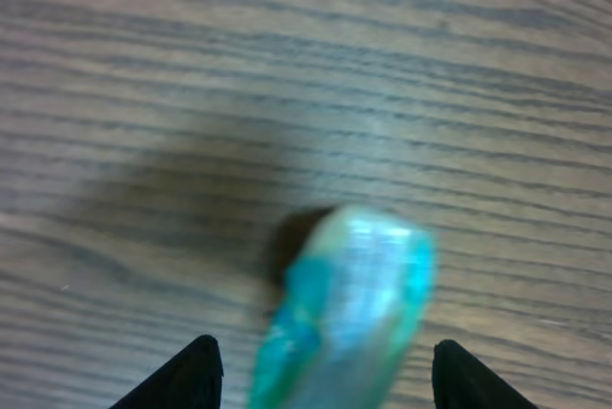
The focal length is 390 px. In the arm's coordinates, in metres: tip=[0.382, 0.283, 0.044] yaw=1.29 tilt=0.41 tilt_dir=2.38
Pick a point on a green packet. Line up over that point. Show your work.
Green packet: pixel (359, 275)
Spot straight below the gripper: (316, 318)
Offset right in the image ~ 0.014 m
Offset up in the image ~ 0.013 m
Image right, in the arm's axes = (cos(yaw), sin(yaw)) = (cos(1.29), sin(1.29)) = (0.277, 0.961)
Image up, in the arm's axes = (-sin(yaw), cos(yaw)) = (-0.961, 0.277)
Move = offset right * image right + offset up * image up = 0.014 * (0.277, 0.961) + 0.013 * (-0.961, 0.277) = (-0.009, 0.017) m
Goal = tip + move = (0.382, 0.283) + (-0.009, 0.017) = (0.373, 0.300) m
Distance to move = sqrt((-0.009)**2 + 0.017**2) = 0.019 m
Lined up before the move (within 0.02 m)? 0.019 < 0.02, so yes
